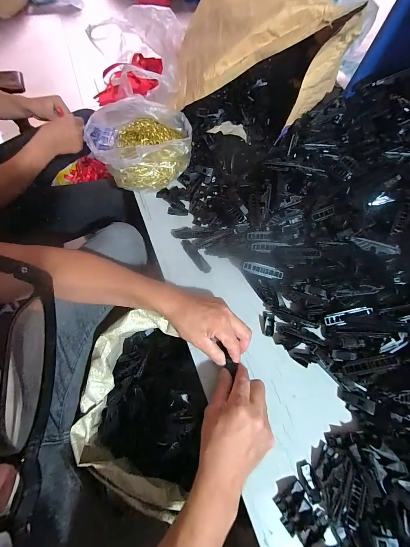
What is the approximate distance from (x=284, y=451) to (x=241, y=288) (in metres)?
0.249

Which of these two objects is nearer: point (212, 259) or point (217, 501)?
point (217, 501)

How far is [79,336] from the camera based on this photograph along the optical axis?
500 mm

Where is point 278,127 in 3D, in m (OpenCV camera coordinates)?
(0.169, -0.343, 0.572)

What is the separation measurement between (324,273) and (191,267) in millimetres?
239

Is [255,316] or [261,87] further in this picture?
[261,87]

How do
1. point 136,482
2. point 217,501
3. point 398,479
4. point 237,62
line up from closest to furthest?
1. point 217,501
2. point 398,479
3. point 136,482
4. point 237,62

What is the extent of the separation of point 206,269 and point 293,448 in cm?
30.1

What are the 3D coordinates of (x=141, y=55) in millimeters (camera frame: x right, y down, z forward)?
(-187, -634, 684)

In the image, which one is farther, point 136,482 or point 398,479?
point 136,482

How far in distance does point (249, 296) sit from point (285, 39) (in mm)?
468

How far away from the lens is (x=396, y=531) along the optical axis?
34.6 centimetres

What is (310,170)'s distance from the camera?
19.41 inches

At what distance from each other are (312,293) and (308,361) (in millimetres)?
112

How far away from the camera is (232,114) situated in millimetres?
587

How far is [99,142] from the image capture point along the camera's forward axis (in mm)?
589

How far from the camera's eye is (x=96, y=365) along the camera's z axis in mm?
487

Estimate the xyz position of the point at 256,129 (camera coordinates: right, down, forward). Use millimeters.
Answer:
(120, -347, 587)

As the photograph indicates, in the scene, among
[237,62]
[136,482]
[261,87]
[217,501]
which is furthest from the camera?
[261,87]

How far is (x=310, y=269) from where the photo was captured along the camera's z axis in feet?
1.523

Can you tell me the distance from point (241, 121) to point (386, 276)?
45.6cm

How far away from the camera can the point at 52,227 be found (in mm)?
665

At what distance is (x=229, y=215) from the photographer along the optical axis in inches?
20.65
